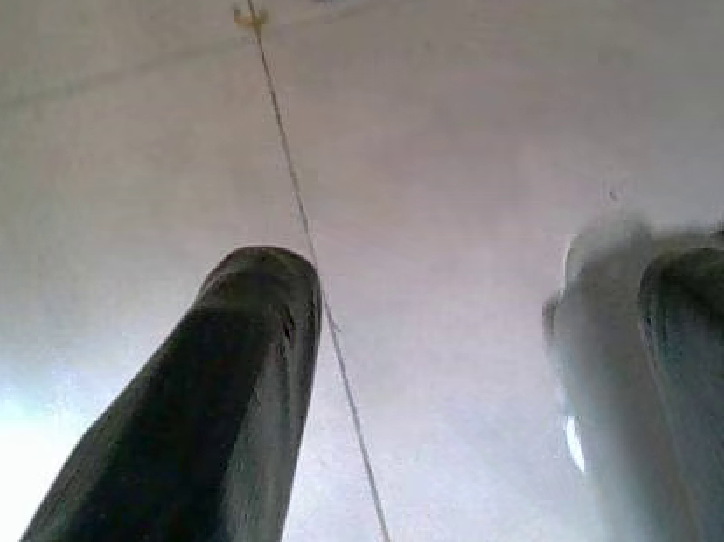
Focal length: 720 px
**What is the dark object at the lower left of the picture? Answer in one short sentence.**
It appears to be one of the gripper's dark fingers.

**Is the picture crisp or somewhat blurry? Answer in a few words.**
Somewhat blurry

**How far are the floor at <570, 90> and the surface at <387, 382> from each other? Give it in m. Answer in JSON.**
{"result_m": 0.257}

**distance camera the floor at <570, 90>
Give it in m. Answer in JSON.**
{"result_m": 0.513}

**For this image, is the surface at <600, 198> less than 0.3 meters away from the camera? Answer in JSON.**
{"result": false}

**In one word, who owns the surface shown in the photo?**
Unknown

